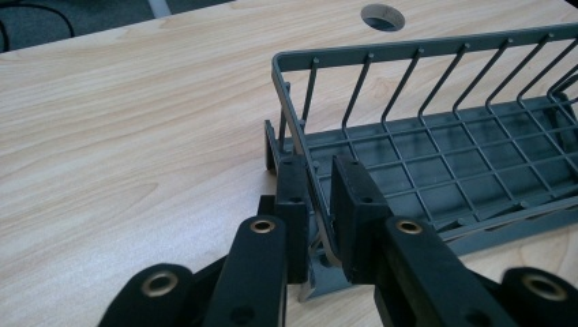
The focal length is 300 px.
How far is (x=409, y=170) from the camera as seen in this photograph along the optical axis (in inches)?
7.88

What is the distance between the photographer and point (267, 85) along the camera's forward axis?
0.259 m

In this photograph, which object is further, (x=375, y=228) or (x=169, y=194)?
(x=169, y=194)

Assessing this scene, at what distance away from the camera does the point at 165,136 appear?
22.3 cm

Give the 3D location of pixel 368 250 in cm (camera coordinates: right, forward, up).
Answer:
(2.1, 7.9, -2.3)

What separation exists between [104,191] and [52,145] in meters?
0.058

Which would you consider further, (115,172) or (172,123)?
(172,123)

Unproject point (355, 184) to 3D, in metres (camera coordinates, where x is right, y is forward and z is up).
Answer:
(0.019, 0.083, -0.006)

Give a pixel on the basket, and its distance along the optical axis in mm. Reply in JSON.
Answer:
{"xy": [436, 146], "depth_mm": 207}

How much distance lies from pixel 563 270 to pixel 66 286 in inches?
12.35

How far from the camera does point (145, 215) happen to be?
7.56 inches

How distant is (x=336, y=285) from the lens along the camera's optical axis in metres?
0.171

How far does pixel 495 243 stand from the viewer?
196mm

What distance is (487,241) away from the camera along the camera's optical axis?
0.194 m

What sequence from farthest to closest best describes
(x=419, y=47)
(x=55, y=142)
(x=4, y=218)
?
1. (x=55, y=142)
2. (x=4, y=218)
3. (x=419, y=47)

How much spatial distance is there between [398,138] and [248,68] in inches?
5.67

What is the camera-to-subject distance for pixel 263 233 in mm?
67

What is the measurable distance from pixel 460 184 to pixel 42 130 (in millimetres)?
298
